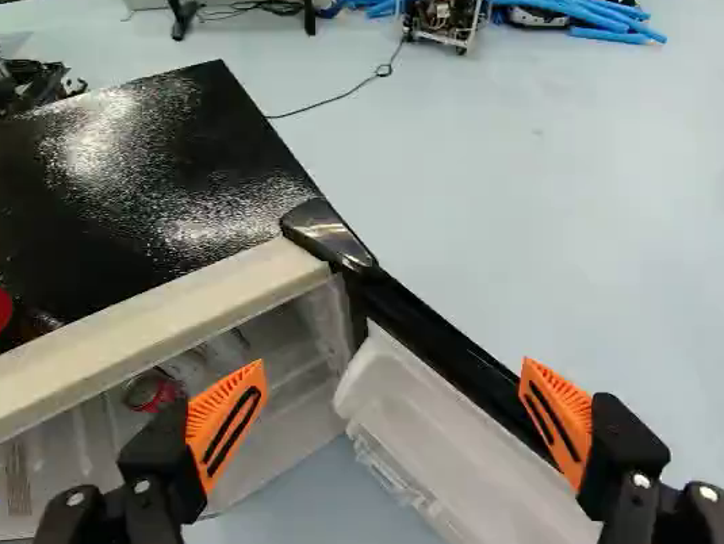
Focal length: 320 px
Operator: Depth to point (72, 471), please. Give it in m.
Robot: The depth is 0.45 meters.
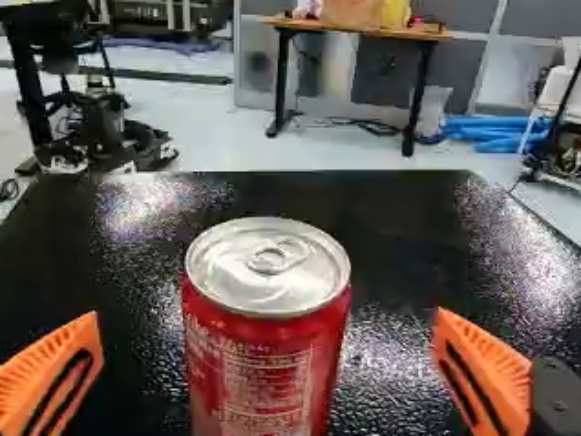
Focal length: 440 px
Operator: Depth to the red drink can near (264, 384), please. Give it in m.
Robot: The depth is 0.14 meters.
